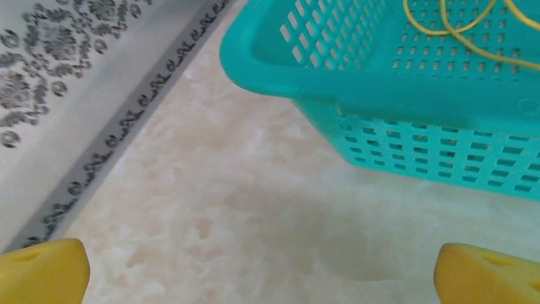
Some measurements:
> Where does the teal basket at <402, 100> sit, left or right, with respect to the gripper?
I'm going with right.
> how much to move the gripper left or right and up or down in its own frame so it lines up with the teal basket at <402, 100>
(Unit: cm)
Move 4.3cm to the right and 3.4cm up.
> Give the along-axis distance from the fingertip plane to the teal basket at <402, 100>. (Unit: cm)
3.0cm in the pointing direction.
